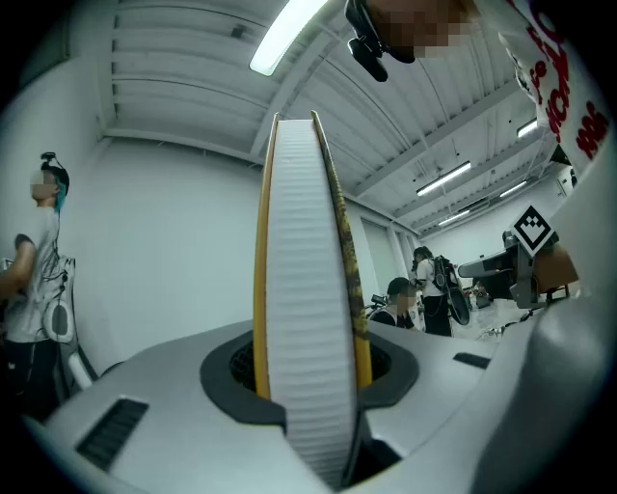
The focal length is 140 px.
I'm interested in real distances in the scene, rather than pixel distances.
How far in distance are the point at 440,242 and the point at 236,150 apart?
706.1 cm

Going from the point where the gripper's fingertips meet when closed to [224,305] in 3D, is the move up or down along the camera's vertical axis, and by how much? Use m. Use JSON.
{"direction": "down", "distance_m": 0.451}

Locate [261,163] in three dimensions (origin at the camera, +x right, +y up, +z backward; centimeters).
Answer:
(-57.2, 101.8, -162.8)

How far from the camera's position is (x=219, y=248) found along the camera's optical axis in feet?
3.942

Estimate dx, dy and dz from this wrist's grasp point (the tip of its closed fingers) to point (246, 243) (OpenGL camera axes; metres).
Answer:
(-0.611, 0.070, -1.255)

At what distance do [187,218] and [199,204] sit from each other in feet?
0.612

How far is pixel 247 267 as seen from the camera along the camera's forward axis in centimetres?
129.8

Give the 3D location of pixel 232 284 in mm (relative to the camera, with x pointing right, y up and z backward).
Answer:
(-659, -342, -1176)

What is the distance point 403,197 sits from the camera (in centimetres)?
303.7

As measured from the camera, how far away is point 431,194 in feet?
9.541

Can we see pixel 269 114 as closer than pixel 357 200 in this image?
Yes

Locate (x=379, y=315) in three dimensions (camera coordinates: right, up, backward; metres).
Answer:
(0.621, -0.615, -1.120)

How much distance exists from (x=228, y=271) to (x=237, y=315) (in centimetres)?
38.8

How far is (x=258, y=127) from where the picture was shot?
1330mm

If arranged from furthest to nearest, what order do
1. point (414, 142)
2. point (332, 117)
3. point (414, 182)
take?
point (414, 182), point (414, 142), point (332, 117)

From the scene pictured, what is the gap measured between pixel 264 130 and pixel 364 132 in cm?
124.7

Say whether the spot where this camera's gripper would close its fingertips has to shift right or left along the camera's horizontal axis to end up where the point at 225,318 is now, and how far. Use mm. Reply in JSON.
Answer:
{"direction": "left", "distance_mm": 693}

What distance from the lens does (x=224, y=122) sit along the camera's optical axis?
115.8 centimetres

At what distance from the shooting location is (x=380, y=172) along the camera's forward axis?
2.166 meters

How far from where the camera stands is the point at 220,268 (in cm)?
115.6

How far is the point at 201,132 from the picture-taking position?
1.150m

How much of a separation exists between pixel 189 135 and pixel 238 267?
1526mm

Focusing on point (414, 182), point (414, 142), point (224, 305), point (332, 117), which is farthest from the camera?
point (414, 182)

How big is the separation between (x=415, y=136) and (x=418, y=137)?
0.078m

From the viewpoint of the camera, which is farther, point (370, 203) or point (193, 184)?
point (370, 203)

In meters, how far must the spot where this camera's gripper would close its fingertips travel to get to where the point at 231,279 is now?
1.296
